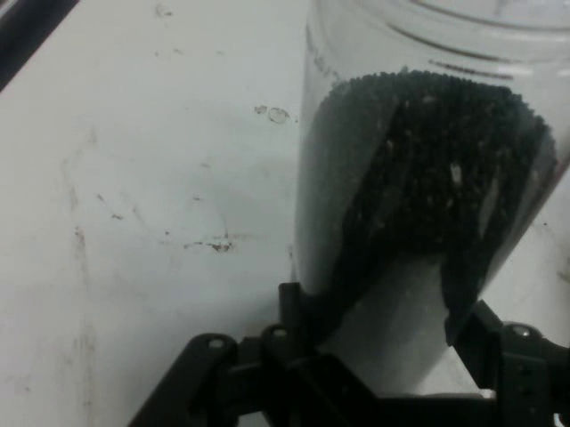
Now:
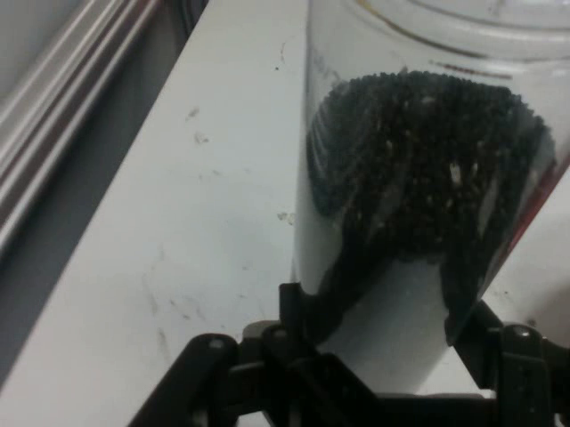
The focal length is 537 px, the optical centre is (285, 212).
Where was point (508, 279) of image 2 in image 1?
[547, 209]
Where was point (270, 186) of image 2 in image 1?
[247, 74]
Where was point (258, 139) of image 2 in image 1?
[237, 20]
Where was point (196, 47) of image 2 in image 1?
out of view
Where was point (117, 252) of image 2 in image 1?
[33, 129]
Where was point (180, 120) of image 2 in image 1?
out of view
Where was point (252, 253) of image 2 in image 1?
[217, 148]
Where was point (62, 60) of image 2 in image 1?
out of view
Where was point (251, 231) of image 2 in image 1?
[218, 123]
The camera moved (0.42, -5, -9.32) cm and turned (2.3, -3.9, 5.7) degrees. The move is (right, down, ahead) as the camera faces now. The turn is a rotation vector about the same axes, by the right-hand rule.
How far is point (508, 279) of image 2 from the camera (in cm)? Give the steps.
In image 1: (547, 209)
Lens distortion: small
Without the rotation = (547, 209) rotated by (-2.3, 3.9, -5.7) degrees = (593, 202)
Disparity in x = 593 - 508 = 85 px
Pixels from centre = 593 - 285 = 308 px
Depth = (focal length * move right - pixels from centre * move ahead) / disparity = (537 * 0.42 - 308 * (-9.32)) / 85 = (225.54 - (-2870.56)) / 85 = 3096.1 / 85 = 36.4 cm
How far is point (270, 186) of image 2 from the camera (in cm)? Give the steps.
In image 1: (247, 74)
Lens distortion: small
Without the rotation = (247, 74) rotated by (-2.3, 3.9, -5.7) degrees = (271, 100)
Disparity in y = 100 - 186 = -86 px
Pixels from centre = 100 - 212 = -112 px
Depth = (focal length * move down - pixels from centre * move ahead) / disparity = (537 * (-5) - (-112) * (-9.32)) / (-86) = (-2685 - 1043.84) / (-86) = -3728.84 / (-86) = 43.4 cm
